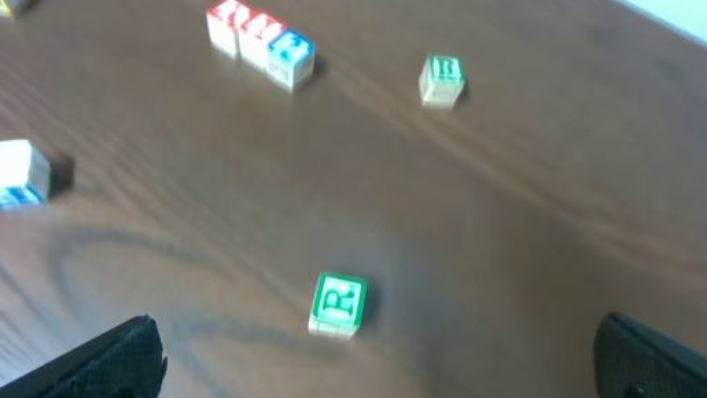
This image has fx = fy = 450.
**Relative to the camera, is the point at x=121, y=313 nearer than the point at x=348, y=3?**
yes

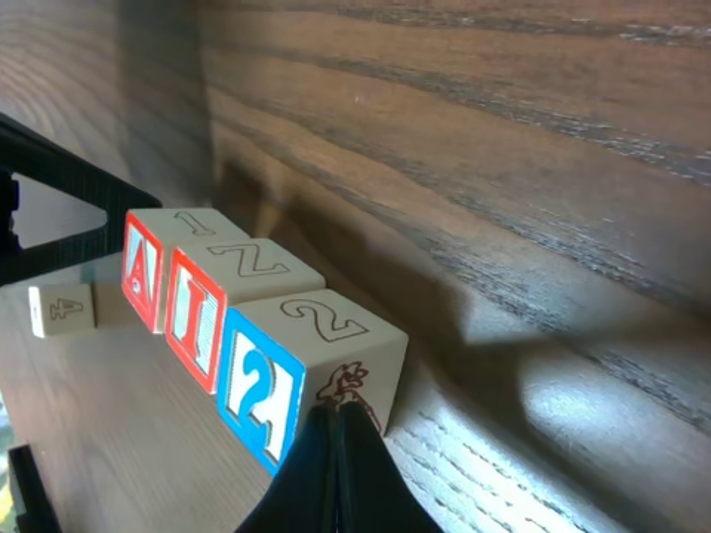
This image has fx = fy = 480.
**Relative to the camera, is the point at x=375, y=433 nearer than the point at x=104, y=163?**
yes

